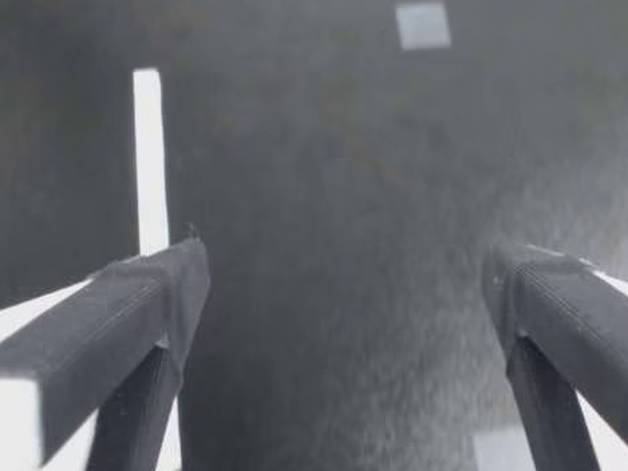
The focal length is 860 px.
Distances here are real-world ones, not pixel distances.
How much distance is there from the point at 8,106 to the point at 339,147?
12.0 cm

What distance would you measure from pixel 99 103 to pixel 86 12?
0.130 ft

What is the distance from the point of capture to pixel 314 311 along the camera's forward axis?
0.935 ft

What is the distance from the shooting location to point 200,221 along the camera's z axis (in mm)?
296

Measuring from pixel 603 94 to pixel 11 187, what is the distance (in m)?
0.214

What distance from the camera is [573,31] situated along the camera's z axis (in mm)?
316

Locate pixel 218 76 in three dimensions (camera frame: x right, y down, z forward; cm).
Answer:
(-3.5, -5.8, 31.4)

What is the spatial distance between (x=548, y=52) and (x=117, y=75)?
15.9cm

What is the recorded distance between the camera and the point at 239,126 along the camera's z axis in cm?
30.7

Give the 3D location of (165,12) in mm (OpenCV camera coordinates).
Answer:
(-56, -84, 323)

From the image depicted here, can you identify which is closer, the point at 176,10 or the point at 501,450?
the point at 501,450

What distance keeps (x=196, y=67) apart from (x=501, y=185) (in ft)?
0.390

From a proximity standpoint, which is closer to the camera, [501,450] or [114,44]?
[501,450]

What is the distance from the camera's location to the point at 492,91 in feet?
1.014

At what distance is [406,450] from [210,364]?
0.068m

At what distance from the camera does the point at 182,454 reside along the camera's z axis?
271 mm

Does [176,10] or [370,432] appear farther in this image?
[176,10]

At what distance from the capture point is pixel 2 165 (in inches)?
11.99

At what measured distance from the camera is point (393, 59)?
12.37 inches

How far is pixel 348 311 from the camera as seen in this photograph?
11.20 inches

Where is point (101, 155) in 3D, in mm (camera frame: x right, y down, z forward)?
(-75, -28, 305)
